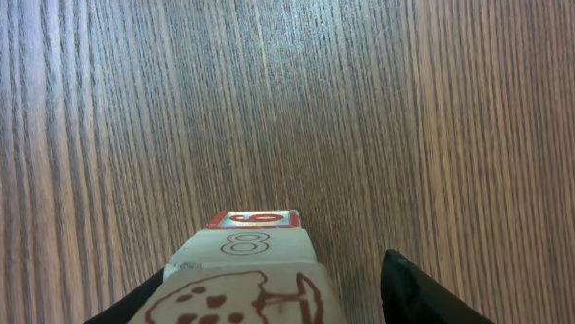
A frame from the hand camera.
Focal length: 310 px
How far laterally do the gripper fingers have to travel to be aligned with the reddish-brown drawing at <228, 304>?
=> Left by 1.0 cm
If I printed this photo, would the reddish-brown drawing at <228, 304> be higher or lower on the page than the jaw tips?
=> Lower
